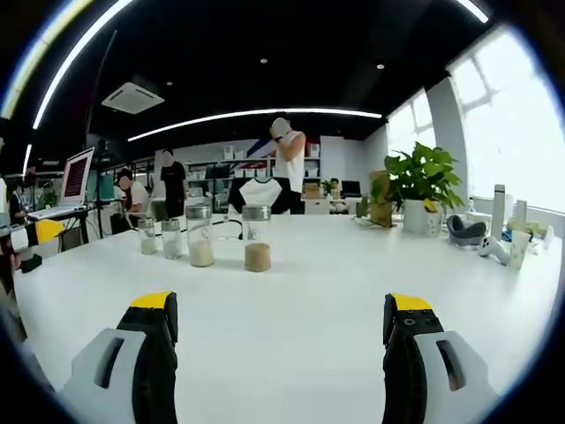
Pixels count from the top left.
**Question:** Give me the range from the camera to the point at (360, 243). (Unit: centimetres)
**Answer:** 51.3

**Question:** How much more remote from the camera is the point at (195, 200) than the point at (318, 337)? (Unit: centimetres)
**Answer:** 334.0

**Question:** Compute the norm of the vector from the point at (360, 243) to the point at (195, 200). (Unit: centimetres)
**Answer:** 358.4

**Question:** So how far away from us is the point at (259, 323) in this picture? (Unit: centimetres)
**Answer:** 18.7

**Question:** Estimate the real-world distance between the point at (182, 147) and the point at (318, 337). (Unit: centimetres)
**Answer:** 626.0

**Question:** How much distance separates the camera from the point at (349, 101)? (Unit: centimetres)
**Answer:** 298.2

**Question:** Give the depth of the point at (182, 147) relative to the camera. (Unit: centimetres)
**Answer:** 511.2

